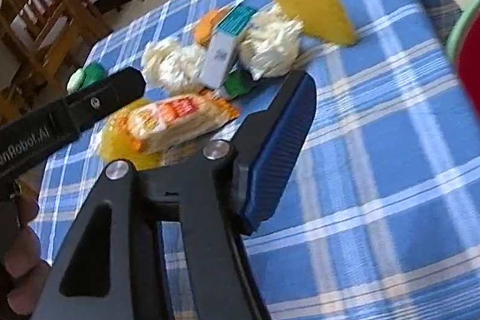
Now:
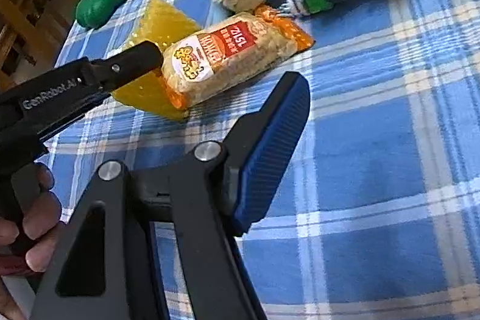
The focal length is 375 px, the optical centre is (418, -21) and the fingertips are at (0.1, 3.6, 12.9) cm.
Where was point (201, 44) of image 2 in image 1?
[158, 109]
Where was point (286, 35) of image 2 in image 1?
[221, 108]
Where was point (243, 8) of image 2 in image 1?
[185, 96]
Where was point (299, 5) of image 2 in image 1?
[224, 90]
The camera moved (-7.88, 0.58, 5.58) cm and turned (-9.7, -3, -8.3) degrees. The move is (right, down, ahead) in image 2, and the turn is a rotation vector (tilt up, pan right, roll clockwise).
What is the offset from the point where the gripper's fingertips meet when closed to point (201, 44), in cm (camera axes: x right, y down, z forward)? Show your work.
Same point in image 1: (158, 109)
Lens distortion: too large to triangulate
Depth ≈ 19.4 cm
Right of the camera ≈ -13.0 cm
Down from the camera ≈ 3.9 cm
From the fingertips = (right, down, depth) − fingertips = (-13.0, 3.9, 19.4) − (0.1, 3.6, 12.9) = (-13.1, 0.3, 6.5) cm
Between the fingers? no
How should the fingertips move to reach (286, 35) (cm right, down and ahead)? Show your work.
Same point in image 1: (221, 108)
Lens distortion: too large to triangulate
Depth ≈ 22.5 cm
Right of the camera ≈ -8.4 cm
Down from the camera ≈ 3.6 cm
From the fingertips = (right, down, depth) − fingertips = (-8.4, 3.6, 22.5) − (0.1, 3.6, 12.9) = (-8.5, 0.0, 9.6) cm
Between the fingers? no
